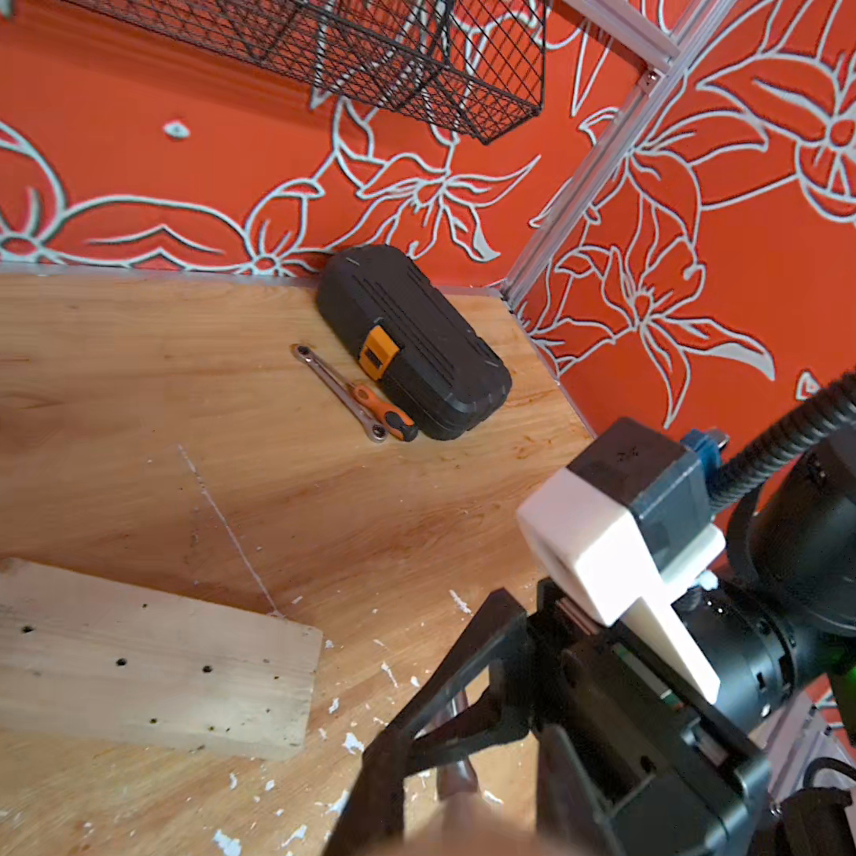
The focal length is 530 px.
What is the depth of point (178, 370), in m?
0.506
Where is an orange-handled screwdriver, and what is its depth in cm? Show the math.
Location: (364, 394)
Edges: (355, 382), (414, 438)
Size in the image = √((414 - 355)² + (438 - 382)²) = 81 px
Physical size ≈ 9.2 cm
Distance = focal length × physical size / size in the image = 530 × 9.2 / 81 = 60.2 cm
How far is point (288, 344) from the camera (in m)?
0.603
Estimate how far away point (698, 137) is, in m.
0.732
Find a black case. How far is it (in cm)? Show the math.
Location: (447, 381)
Edges: (334, 256), (482, 420)
Size in the image = √((482 - 334)² + (420 - 256)²) = 221 px
Physical size ≈ 25.4 cm
Distance = focal length × physical size / size in the image = 530 × 25.4 / 221 = 60.9 cm
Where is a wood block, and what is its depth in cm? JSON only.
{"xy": [70, 653], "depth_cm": 31.3}
